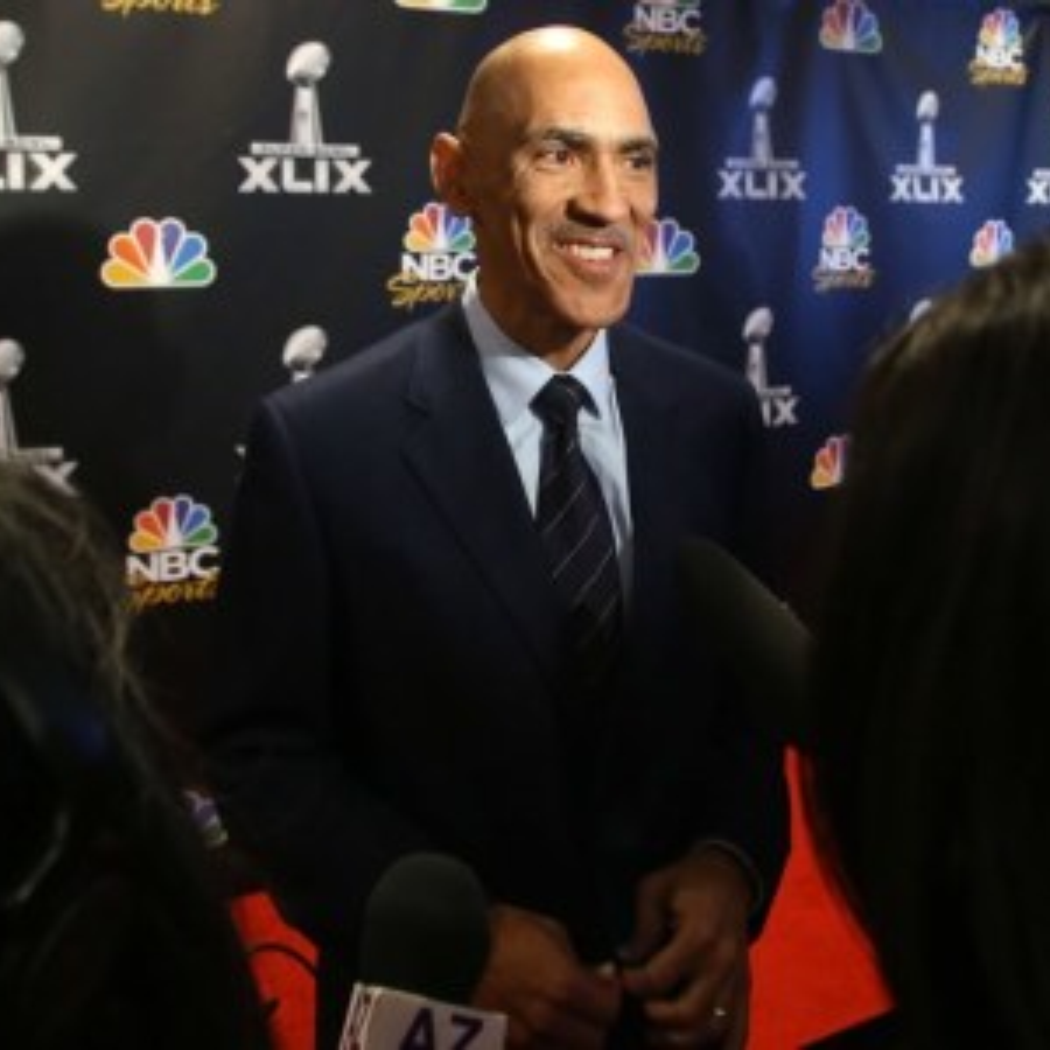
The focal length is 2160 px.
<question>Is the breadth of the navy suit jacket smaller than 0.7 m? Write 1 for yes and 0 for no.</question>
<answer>1</answer>
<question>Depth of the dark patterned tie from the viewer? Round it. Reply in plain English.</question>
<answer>The dark patterned tie lies at roughly 1.8 m from the camera.</answer>
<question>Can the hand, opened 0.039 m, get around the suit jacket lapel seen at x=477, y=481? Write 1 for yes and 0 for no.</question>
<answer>0</answer>
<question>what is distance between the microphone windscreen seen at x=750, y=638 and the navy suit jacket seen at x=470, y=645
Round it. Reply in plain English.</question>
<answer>The microphone windscreen seen at x=750, y=638 and the navy suit jacket seen at x=470, y=645 sit about 0.5 m from each other.</answer>
